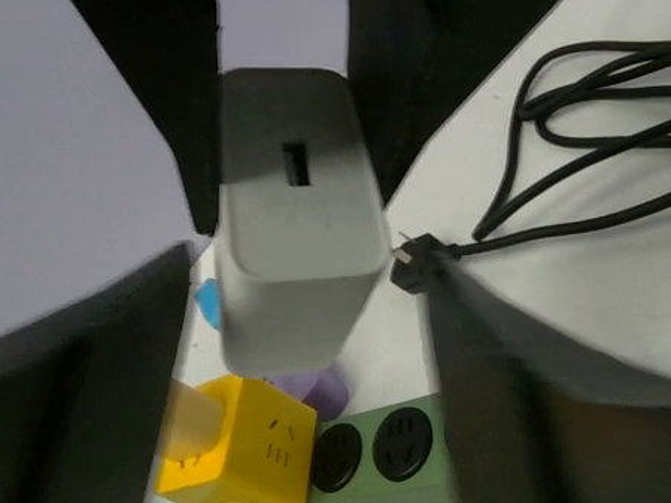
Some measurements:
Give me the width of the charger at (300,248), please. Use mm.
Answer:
about 31 mm
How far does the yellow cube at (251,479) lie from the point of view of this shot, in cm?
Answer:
about 28.8 cm
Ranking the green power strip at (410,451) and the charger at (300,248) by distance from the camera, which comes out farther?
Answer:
the green power strip
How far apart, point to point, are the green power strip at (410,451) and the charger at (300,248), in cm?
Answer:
about 21.6 cm
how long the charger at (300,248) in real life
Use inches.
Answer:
about 2.8 in
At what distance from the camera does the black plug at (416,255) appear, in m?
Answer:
about 0.382 m
